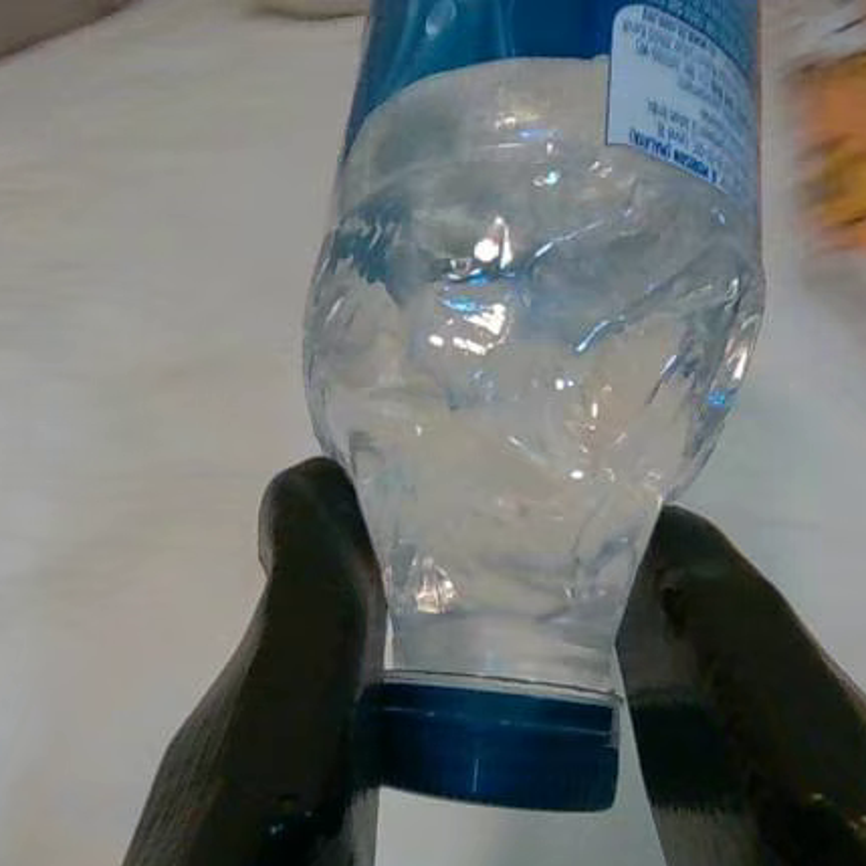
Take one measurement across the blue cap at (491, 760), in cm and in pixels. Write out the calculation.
Actual size ≈ 1.1 cm
Endpoints: (487, 803), (500, 689)
Size in pixels = sqrt((500 - 487)^2 + (803 - 689)^2) = 115 px
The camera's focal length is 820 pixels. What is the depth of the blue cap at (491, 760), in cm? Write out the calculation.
Depth = focal length * actual size / size in pixels = 820 * 1.1 / 115 = 7.8 cm
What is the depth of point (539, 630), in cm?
8.2
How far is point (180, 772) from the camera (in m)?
0.062
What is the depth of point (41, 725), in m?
0.222
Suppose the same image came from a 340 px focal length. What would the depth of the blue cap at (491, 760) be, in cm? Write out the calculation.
Depth = focal length * actual size / size in pixels = 340 * 1.1 / 115 = 3.3 cm
